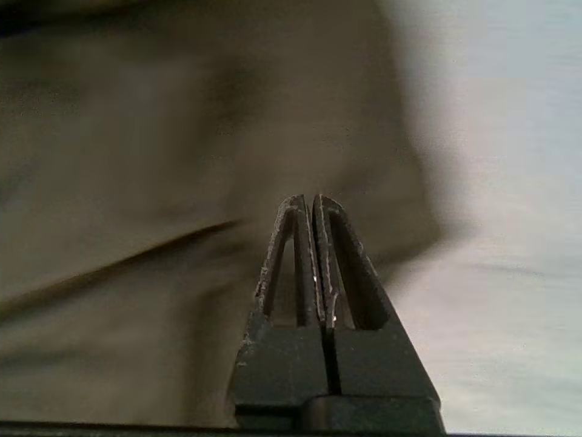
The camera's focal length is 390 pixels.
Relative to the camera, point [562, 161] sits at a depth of 6.4 inches.
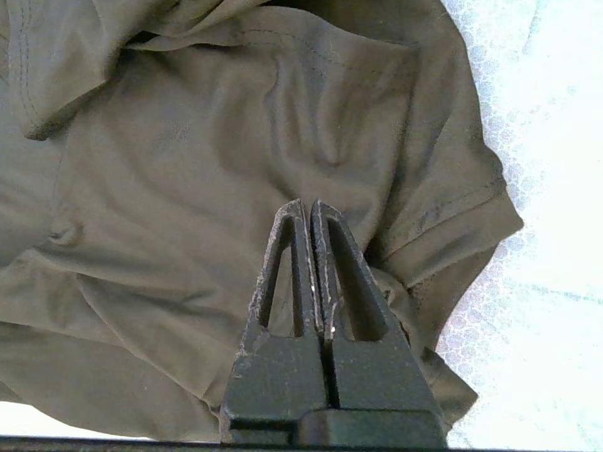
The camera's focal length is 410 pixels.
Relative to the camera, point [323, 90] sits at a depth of 7.1 inches.
